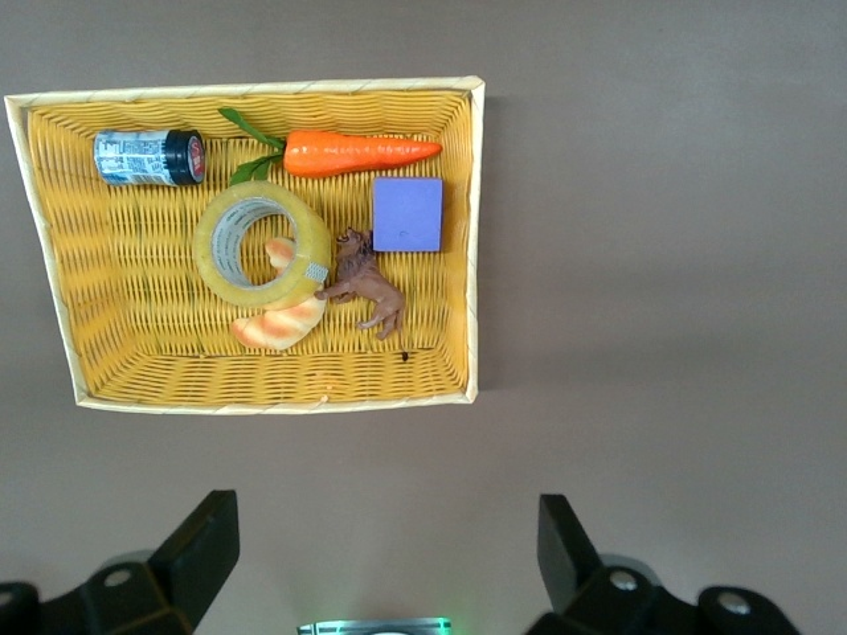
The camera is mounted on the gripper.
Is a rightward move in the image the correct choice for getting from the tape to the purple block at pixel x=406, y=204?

yes

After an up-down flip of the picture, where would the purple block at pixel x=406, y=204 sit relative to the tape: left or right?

right

